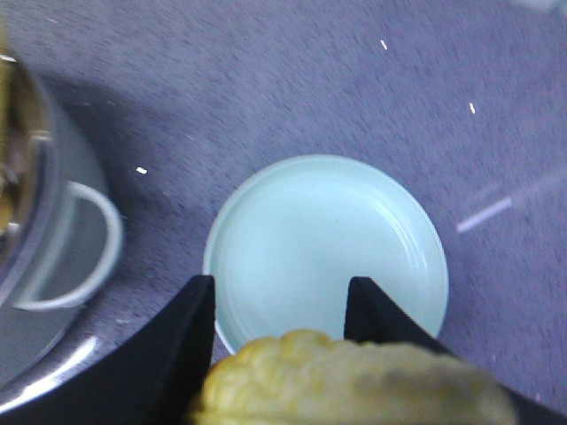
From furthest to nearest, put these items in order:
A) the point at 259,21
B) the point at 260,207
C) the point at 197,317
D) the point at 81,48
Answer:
the point at 259,21
the point at 81,48
the point at 260,207
the point at 197,317

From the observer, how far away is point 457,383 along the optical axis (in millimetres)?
71

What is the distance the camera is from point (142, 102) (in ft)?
1.359

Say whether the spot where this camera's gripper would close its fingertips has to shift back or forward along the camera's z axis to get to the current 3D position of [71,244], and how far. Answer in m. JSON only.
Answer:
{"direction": "forward", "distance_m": 0.135}

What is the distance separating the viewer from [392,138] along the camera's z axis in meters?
0.437

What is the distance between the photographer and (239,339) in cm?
33.4

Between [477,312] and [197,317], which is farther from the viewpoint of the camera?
[477,312]

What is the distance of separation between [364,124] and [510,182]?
0.514 feet

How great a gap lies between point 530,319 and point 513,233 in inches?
3.13

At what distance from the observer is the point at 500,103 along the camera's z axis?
471mm

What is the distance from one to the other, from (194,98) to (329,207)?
0.547 feet

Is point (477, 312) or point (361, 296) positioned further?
point (477, 312)

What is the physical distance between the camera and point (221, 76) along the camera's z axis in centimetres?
43.4

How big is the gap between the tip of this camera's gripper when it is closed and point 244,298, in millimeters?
247

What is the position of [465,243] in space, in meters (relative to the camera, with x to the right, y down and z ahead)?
(0.168, 0.043, 0.413)

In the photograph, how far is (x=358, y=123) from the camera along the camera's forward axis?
1.433 feet

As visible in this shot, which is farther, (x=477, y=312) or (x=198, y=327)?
(x=477, y=312)

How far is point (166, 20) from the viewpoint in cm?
44.7

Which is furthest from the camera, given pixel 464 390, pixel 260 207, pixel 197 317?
pixel 260 207

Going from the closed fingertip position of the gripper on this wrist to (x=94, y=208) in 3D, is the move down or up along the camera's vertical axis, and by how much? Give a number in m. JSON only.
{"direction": "up", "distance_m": 0.024}

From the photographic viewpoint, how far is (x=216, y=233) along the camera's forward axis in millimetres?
356

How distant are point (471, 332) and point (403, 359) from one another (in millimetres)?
352

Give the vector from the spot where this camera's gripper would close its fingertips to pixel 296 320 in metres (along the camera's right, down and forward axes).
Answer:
(0.009, 0.071, 0.242)

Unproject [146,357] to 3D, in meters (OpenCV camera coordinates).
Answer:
(-0.024, 0.028, 0.077)

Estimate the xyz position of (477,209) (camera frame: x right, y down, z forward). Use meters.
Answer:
(0.185, 0.011, 0.426)

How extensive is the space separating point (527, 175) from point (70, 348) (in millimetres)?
446

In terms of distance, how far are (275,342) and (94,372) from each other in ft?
0.103
